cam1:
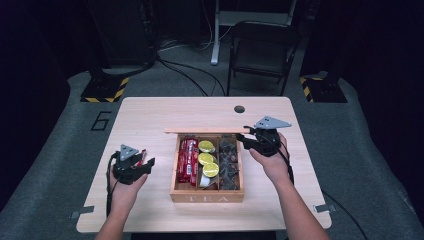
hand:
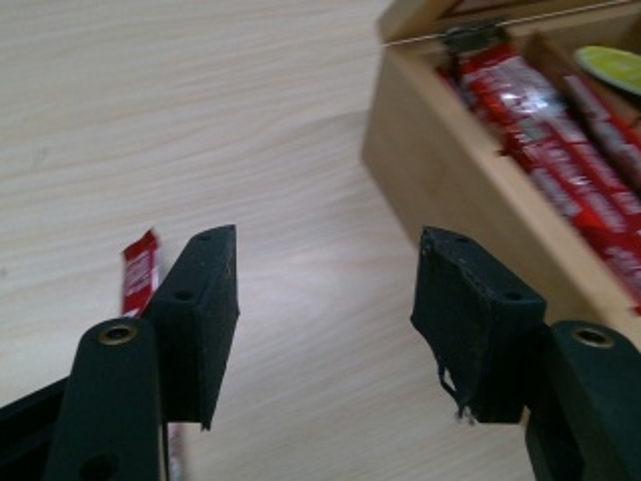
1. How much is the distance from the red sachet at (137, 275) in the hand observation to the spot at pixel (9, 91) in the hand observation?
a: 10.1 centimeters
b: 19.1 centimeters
b
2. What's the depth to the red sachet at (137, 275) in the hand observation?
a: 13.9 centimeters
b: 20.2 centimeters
b
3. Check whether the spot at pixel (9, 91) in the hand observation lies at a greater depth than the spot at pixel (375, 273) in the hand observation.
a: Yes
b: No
a
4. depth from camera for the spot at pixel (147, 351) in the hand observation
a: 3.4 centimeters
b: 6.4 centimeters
b
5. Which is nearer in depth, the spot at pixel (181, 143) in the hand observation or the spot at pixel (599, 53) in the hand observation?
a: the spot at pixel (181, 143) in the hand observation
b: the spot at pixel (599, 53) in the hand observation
b
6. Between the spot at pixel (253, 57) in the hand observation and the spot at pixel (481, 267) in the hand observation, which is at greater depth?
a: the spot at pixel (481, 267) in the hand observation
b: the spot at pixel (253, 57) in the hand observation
b
